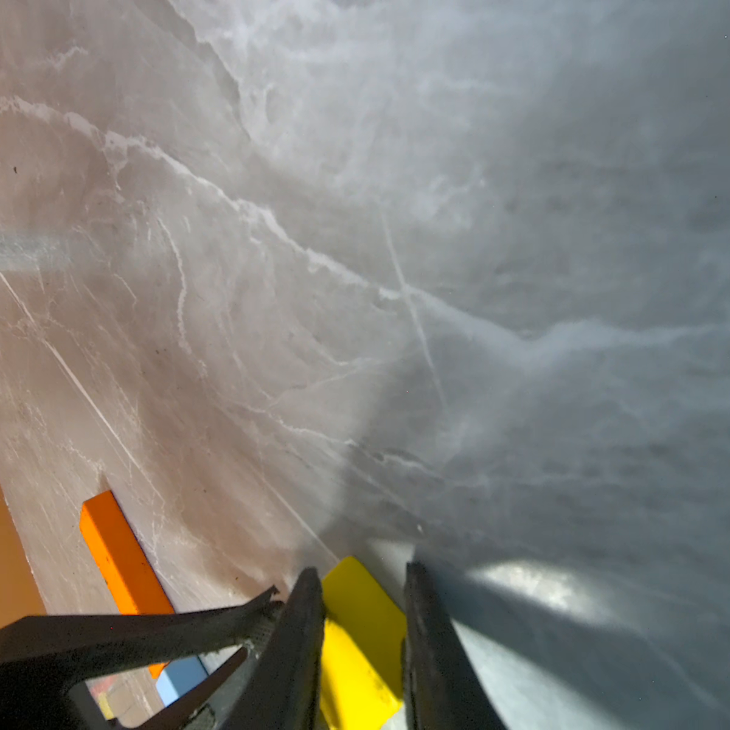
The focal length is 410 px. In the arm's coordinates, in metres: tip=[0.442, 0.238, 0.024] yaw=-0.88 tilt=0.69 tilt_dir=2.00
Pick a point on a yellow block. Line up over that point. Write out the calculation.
Yellow block: at (362, 617)
Where the gripper would land: (389, 566)
Gap right in the image ≈ -0.001 m
Gap up in the image ≈ -0.009 m
Image right, in the arm's axes = (cos(yaw), sin(yaw)) = (cos(-0.88), sin(-0.88)) = (0.637, -0.771)
Image up, in the arm's axes = (-sin(yaw), cos(yaw)) = (0.771, 0.637)
Move = gap right * image right + gap up * image up = -0.001 * (0.637, -0.771) + (-0.009) * (0.771, 0.637) = (-0.008, -0.005) m
Goal = tip + move = (0.442, 0.238) + (-0.008, -0.005) = (0.434, 0.233) m
Distance to move = sqrt((-0.008)^2 + (-0.005)^2) = 0.009 m
Lined up already (within 0.02 m)? 0.009 < 0.02, so yes
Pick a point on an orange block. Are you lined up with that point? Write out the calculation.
Orange block: at (135, 589)
Where the gripper would land: (389, 566)
Gap right in the image ≈ -0.144 m
Gap up in the image ≈ -0.090 m
Image right, in the arm's axes = (cos(yaw), sin(yaw)) = (cos(-0.88), sin(-0.88)) = (0.637, -0.771)
Image up, in the arm's axes = (-sin(yaw), cos(yaw)) = (0.771, 0.637)
Move = gap right * image right + gap up * image up = -0.144 * (0.637, -0.771) + (-0.090) * (0.771, 0.637) = (-0.161, 0.054) m
Goal = tip + move = (0.442, 0.238) + (-0.161, 0.054) = (0.281, 0.292) m
Distance to move = sqrt((-0.161)^2 + 0.054^2) = 0.170 m
Lined up (within 0.02 m)? 0.170 >= 0.02, so no
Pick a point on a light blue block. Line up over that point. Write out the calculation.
Light blue block: at (184, 673)
Where the gripper would land: (389, 566)
Gap right in the image ≈ -0.108 m
Gap up in the image ≈ -0.115 m
Image right, in the arm's axes = (cos(yaw), sin(yaw)) = (cos(-0.88), sin(-0.88)) = (0.637, -0.771)
Image up, in the arm's axes = (-sin(yaw), cos(yaw)) = (0.771, 0.637)
Move = gap right * image right + gap up * image up = -0.108 * (0.637, -0.771) + (-0.115) * (0.771, 0.637) = (-0.157, 0.010) m
Goal = tip + move = (0.442, 0.238) + (-0.157, 0.010) = (0.285, 0.248) m
Distance to move = sqrt((-0.157)^2 + 0.010^2) = 0.157 m
Lined up already (within 0.02 m)? 0.157 >= 0.02, so no
